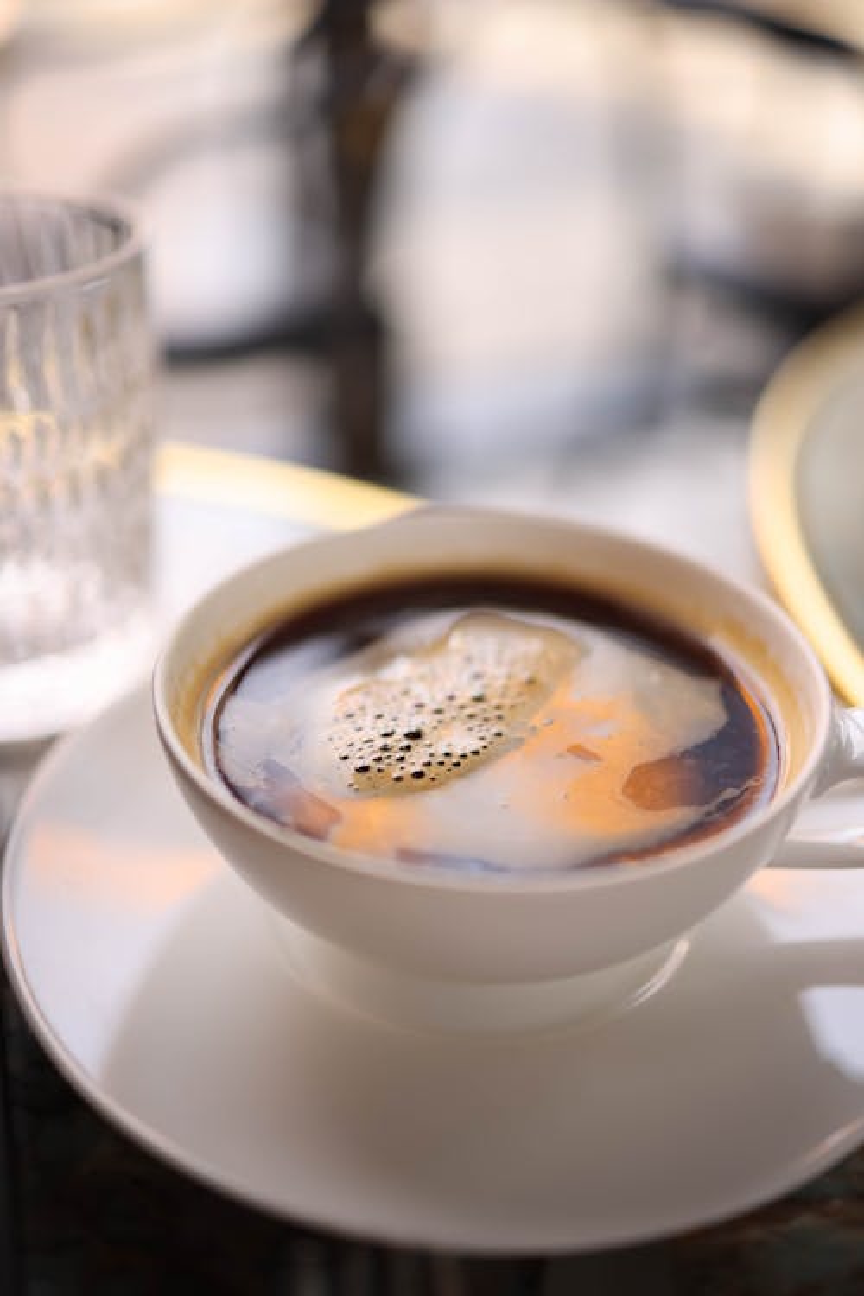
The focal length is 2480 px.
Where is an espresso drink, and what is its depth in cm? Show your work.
Position in the image: (488, 726)
Opposite edges: (208, 711), (773, 742)
Size in the image = √((773 − 208)² + (742 − 711)²) = 566 px
Actual size ≈ 8.5 cm
Distance from the camera = focal length × actual size ÷ size in the image = 2480 × 8.5 ÷ 566 = 37.2 cm
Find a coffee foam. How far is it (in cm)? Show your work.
Position in the image: (444, 702)
Opposite edges: (337, 761), (569, 636)
Size in the image = √((569 − 337)² + (761 − 636)²) = 264 px
Actual size ≈ 4.0 cm
Distance from the camera = focal length × actual size ÷ size in the image = 2480 × 4.0 ÷ 264 = 37.6 cm
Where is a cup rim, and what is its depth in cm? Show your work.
Position in the image: (500, 878)
Opposite edges: (163, 743), (826, 743)
Size in the image = 826 − 163 = 663 px
Actual size ≈ 8.7 cm
Distance from the camera = focal length × actual size ÷ size in the image = 2480 × 8.7 ÷ 663 = 32.5 cm
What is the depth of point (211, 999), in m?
0.348
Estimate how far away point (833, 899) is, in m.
0.372
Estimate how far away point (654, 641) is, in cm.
39.5
